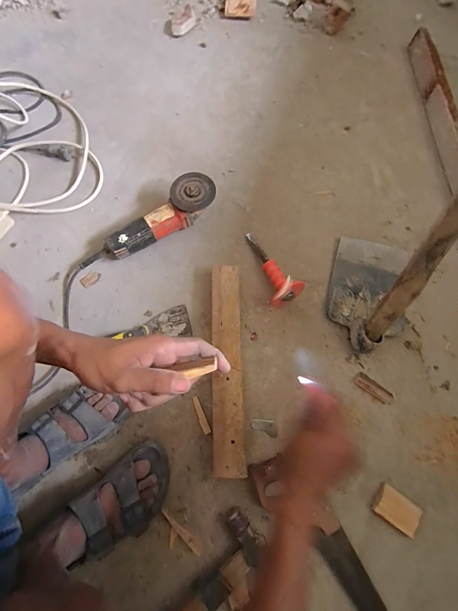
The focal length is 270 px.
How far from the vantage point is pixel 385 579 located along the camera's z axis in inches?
18.26

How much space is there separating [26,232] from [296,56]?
939 mm

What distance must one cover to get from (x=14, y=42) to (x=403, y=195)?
1.218 metres

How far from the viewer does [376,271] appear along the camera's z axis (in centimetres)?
62.4

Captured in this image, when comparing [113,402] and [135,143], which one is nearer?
[113,402]

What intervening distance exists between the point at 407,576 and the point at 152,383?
0.595 m

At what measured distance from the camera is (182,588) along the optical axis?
0.445m

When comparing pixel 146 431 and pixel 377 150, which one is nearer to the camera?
pixel 146 431

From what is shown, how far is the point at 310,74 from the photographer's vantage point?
805mm

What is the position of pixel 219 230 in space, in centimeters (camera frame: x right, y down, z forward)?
(-2.4, -18.4, 65.2)

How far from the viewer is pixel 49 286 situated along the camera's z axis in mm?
606

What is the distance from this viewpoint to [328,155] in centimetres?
72.7

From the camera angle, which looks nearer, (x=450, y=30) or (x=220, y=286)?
(x=220, y=286)

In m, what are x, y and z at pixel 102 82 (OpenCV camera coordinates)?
(-0.376, -0.662, 0.789)

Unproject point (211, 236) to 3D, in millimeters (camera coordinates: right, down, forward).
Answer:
(-43, -167, 645)

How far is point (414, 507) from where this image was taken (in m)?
0.472

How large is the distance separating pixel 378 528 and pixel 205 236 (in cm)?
67.8

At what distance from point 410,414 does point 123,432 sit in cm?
56.8

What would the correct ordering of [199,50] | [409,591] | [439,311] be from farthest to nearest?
[199,50]
[439,311]
[409,591]

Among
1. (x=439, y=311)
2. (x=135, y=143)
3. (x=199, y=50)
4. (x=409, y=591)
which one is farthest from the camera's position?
(x=199, y=50)

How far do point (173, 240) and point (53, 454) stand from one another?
472 millimetres

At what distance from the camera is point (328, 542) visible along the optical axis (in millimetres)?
458

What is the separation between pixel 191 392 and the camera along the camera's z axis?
0.533 meters
